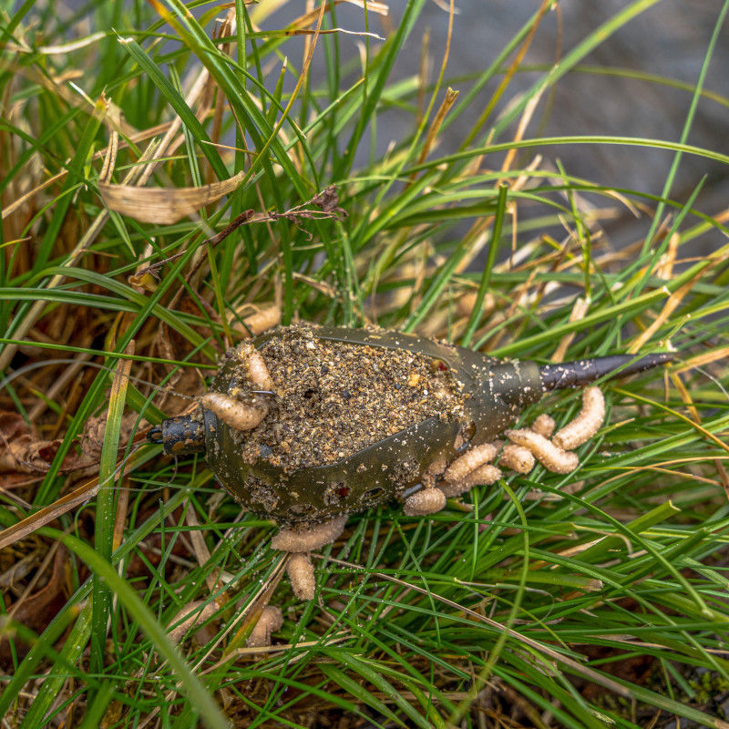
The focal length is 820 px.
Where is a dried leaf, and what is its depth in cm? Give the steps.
Location: (164, 199)
Endpoints: (106, 204), (237, 186)
Apparent size = √((237 - 106)² + (204 - 186)²) = 132 px
Real size ≈ 2.0 cm
Depth = focal length · real size / apparent size = 820 · 2.0 / 132 = 12.4 cm
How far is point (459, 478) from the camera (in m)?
0.144
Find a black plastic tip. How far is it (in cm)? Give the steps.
Location: (598, 370)
Endpoints: (541, 379), (674, 357)
Apparent size = √((674 - 541)² + (379 - 357)²) = 135 px
Real size ≈ 2.6 cm
Depth = focal length · real size / apparent size = 820 · 2.6 / 135 = 15.8 cm
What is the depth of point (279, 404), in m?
0.131
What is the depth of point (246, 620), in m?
0.145
